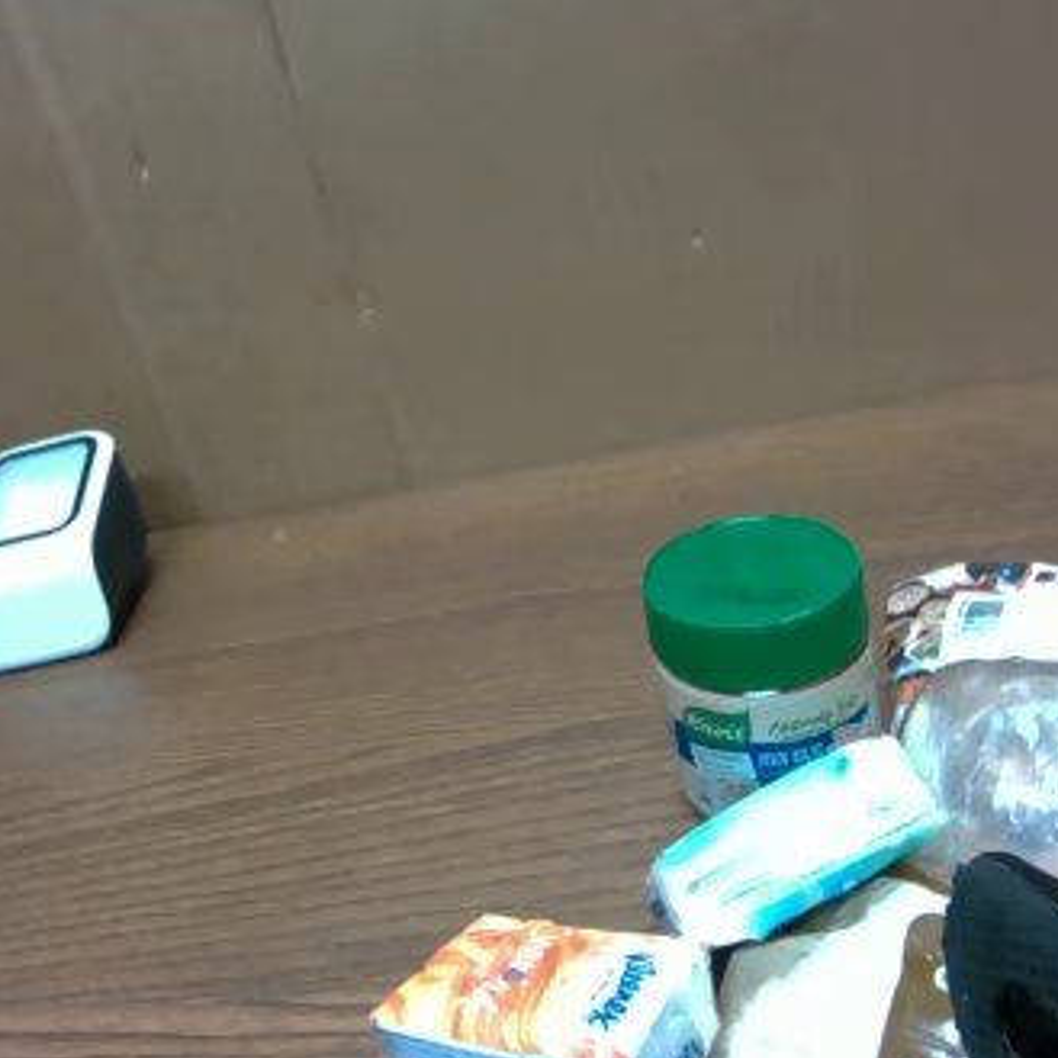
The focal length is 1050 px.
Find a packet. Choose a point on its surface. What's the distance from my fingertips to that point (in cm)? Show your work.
Where the fingertips would meet: at (448, 902), depth ≈ 9.5 cm
Packet: at (548, 1011), depth ≈ 24.3 cm
Forward = object depth - fingertip depth = 24.3 - 9.5 = 14.8 cm
Right of the fingertips ≈ 2.3 cm
Down from the fingertips ≈ 8.0 cm
Distance = √(forward² + right² + down²) = √(14.8² + 2.3² + 8.0²) = 17.0 cm
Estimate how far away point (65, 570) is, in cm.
54.6
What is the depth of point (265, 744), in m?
0.446
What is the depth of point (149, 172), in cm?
59.4
